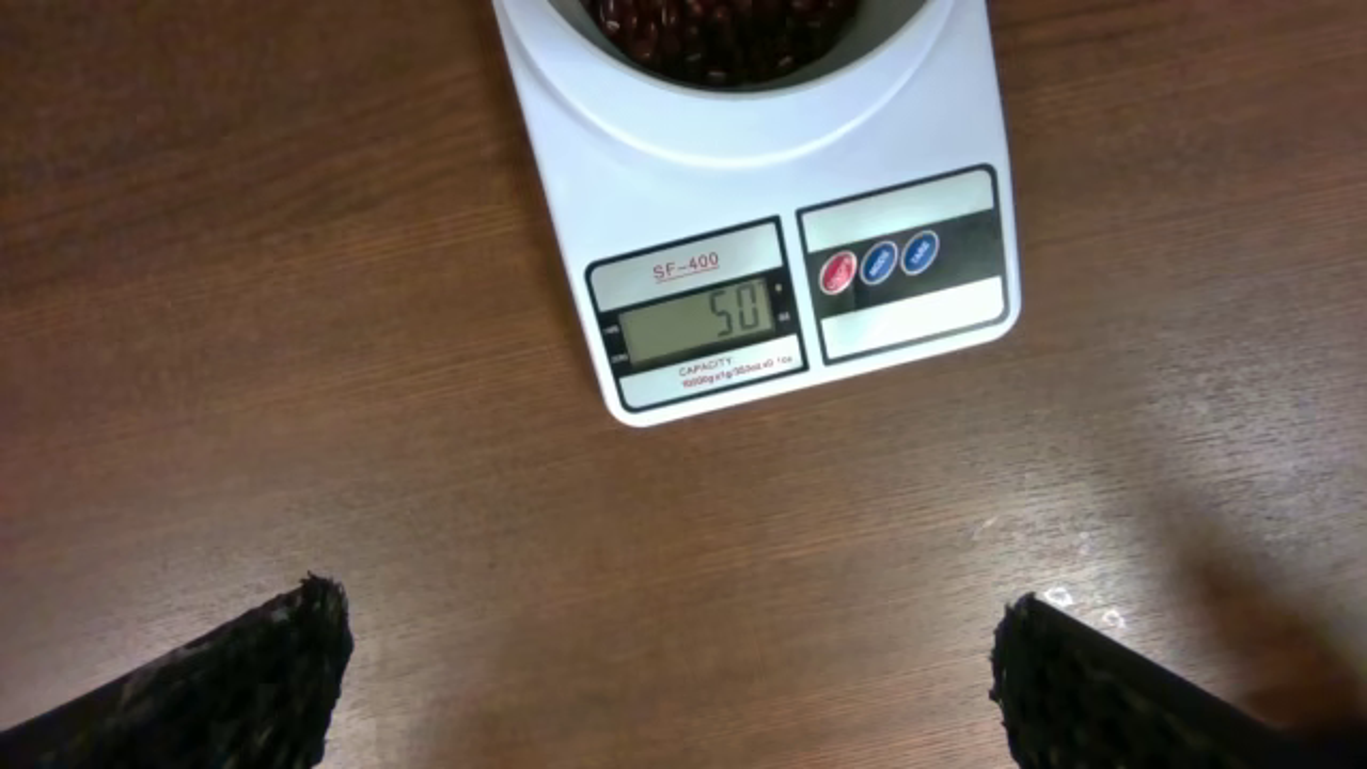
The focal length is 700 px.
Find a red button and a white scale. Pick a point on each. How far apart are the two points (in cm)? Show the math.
Red button: pixel (842, 265), depth ≈ 23.9 cm
White scale: pixel (784, 212), depth ≈ 23.2 cm
Difference in the image plane ≈ 2.7 cm
Depth difference = 23.9 − 23.2 = 0.7 cm
Straight-line distance = √(difference in the image plane² + depth difference²) = √(2.7² + 0.7²) = 2.8 cm
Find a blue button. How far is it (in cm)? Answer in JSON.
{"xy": [923, 246], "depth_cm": 23.8}
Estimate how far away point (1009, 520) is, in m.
0.28
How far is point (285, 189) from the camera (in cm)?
25.0
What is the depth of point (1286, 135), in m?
0.25
